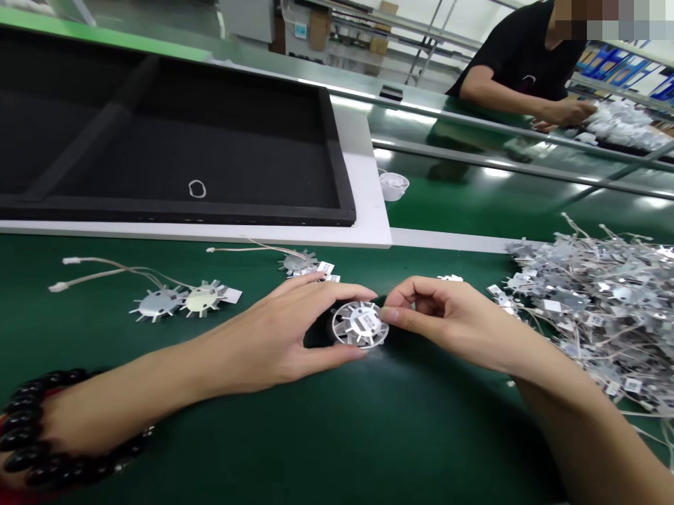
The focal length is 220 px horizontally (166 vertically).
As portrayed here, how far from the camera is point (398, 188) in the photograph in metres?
0.333

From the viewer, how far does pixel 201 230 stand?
0.889 feet

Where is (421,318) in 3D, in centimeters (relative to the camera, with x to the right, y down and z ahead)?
(6.6, 6.8, 16.5)

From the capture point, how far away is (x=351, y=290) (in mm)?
161

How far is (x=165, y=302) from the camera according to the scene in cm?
20.3

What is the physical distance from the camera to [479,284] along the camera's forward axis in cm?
26.6

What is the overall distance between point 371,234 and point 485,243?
18.3 cm

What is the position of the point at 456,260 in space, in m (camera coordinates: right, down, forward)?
(0.166, 0.014, 0.289)

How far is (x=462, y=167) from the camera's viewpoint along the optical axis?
1.209 m

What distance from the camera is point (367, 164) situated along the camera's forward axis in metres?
0.347

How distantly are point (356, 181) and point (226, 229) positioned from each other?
0.648 feet

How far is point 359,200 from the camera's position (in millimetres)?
305

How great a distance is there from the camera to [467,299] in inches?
6.10

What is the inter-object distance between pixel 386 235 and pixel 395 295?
0.118 metres

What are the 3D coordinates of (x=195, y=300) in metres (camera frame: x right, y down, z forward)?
(-0.122, 0.055, 0.201)
